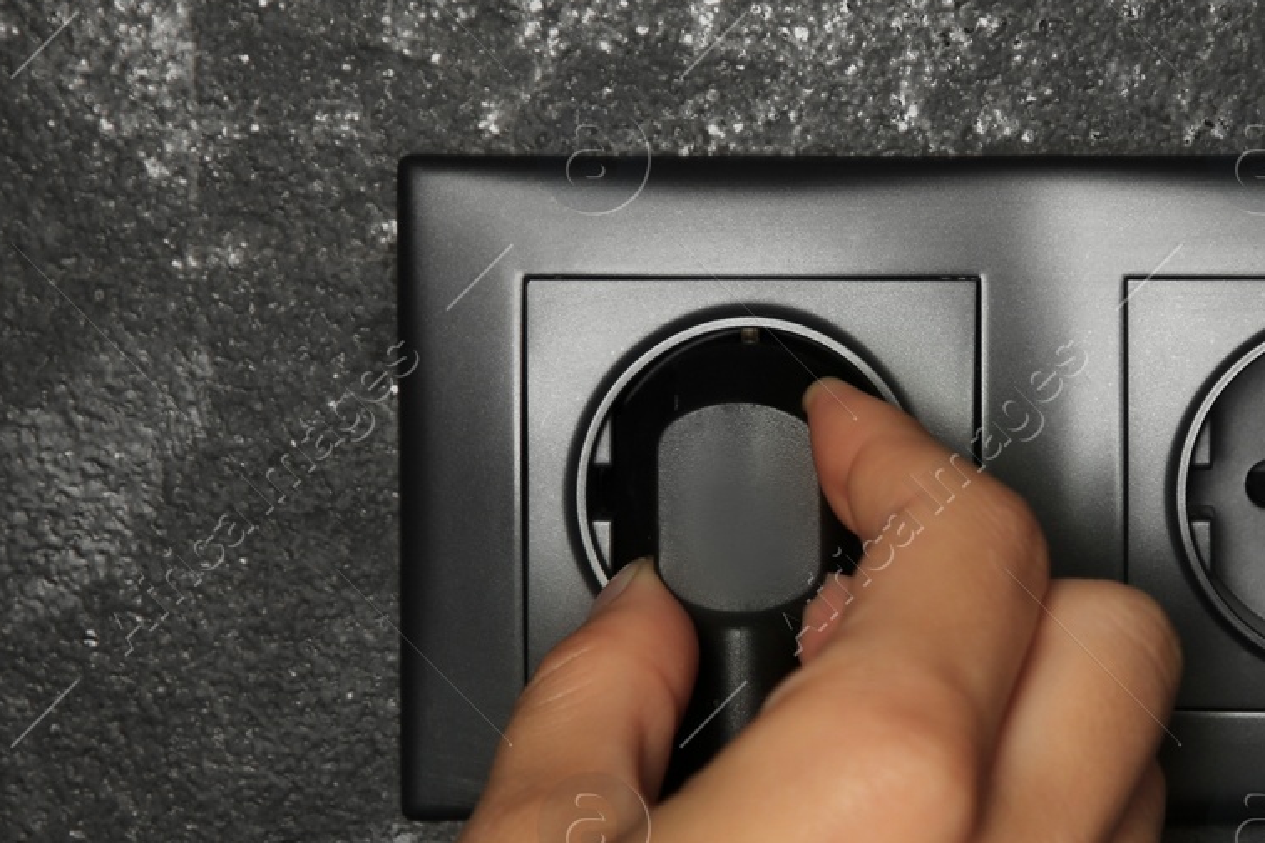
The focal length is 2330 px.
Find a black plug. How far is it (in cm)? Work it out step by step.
Position in the image: (727, 504)
Endpoints: (722, 745), (727, 323)
Apparent size = √((727 − 722)² + (745 − 323)²) = 422 px
Physical size ≈ 4.7 cm
Distance = focal length × physical size / apparent size = 2330 × 4.7 / 422 = 26.0 cm
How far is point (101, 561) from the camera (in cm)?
28.0
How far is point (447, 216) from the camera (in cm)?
27.4
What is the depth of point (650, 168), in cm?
27.5
